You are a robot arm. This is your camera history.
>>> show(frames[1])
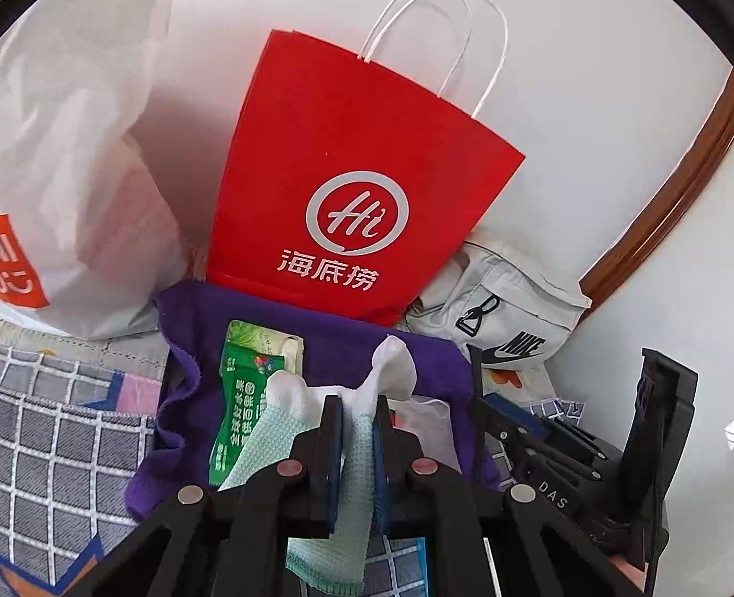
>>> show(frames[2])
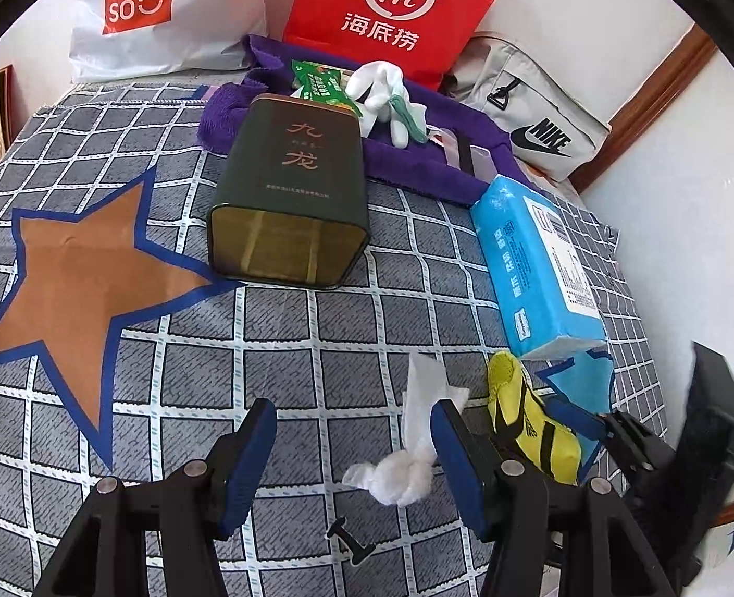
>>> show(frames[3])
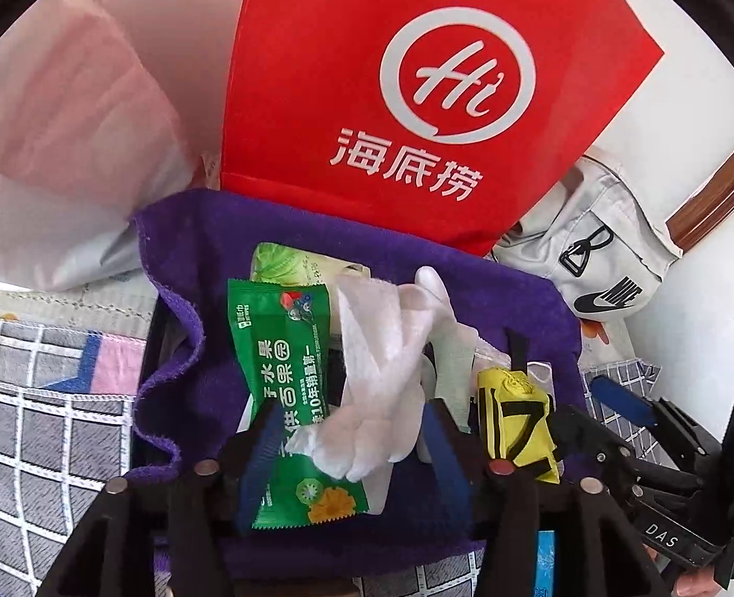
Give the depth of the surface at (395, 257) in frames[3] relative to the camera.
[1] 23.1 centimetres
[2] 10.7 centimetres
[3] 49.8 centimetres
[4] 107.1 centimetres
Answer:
1
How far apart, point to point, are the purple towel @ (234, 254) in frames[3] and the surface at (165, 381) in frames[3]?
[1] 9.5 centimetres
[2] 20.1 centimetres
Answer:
1
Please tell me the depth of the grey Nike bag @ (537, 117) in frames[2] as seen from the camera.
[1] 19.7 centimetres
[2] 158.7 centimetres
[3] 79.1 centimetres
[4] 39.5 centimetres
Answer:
4
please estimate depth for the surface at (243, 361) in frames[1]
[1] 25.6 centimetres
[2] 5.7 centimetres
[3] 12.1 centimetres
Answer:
1
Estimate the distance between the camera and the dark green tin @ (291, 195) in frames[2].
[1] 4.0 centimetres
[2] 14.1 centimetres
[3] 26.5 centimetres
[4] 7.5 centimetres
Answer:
2
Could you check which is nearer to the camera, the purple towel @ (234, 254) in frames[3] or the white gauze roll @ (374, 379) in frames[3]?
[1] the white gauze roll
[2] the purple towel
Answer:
1
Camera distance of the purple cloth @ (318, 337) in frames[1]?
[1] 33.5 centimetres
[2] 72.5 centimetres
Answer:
1
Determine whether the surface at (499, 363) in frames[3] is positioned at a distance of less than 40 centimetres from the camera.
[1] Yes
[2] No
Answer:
1
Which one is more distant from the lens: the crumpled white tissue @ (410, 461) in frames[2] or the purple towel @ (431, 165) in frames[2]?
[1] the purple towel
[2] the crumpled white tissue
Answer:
1
